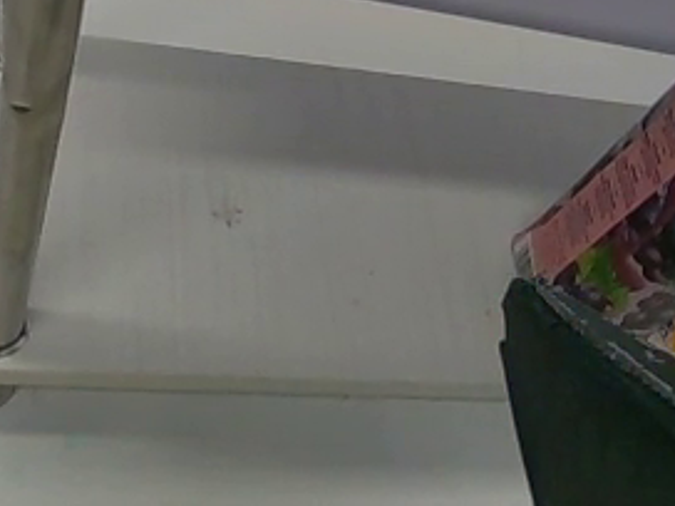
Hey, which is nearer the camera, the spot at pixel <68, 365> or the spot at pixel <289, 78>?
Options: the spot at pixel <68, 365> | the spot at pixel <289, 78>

the spot at pixel <68, 365>

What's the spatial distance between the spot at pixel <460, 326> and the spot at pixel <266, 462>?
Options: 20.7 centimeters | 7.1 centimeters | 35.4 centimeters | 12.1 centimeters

12.1 centimeters

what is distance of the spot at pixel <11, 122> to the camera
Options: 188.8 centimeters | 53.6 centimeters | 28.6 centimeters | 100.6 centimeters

28.6 centimeters

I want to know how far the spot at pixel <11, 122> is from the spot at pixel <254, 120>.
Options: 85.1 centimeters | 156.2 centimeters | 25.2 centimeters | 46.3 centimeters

25.2 centimeters

